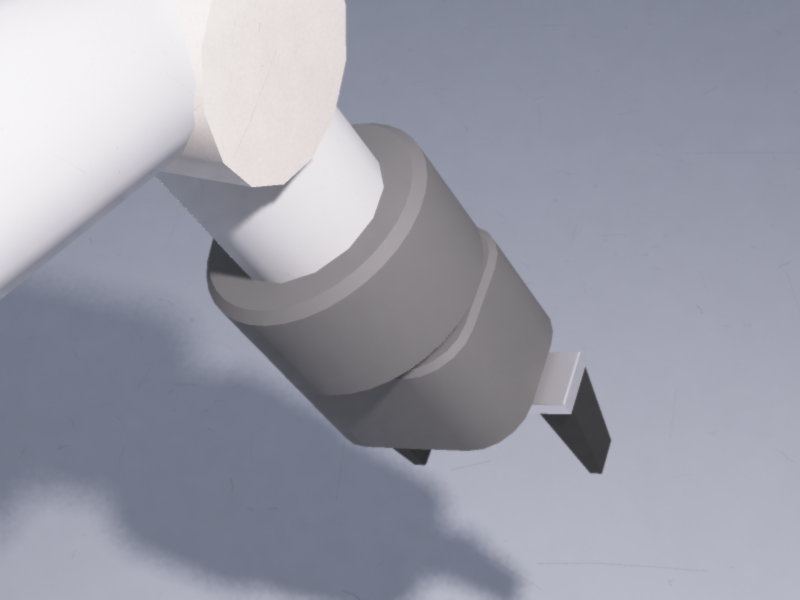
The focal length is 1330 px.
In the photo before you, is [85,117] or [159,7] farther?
[159,7]

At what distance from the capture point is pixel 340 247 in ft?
1.192

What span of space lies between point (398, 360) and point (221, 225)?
0.064 m

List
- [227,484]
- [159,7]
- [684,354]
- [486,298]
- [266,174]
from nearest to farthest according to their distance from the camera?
[159,7], [266,174], [486,298], [227,484], [684,354]

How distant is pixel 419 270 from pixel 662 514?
45.4 centimetres

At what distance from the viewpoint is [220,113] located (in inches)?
12.01

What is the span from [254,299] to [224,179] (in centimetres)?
5.6

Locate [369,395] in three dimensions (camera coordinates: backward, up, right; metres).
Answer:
(-0.403, -0.029, -0.009)

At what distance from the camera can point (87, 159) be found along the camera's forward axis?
25.1cm

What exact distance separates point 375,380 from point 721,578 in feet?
1.357

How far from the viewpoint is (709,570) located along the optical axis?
2.410 ft

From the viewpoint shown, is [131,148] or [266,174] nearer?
[131,148]

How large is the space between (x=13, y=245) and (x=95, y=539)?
0.605m

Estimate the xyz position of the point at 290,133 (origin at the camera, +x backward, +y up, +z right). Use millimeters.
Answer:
(-334, 42, -27)

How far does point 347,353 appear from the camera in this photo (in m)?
0.372

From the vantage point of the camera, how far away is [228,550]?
0.784 m

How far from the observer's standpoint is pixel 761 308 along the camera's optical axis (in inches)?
36.89

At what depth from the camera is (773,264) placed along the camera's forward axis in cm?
98.2

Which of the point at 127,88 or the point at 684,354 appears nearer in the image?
the point at 127,88

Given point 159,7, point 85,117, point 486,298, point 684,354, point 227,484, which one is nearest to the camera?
point 85,117

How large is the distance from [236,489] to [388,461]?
0.096 metres

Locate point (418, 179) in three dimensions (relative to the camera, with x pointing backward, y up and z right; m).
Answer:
(-0.370, 0.034, 0.005)

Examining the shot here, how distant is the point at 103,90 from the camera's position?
260 mm
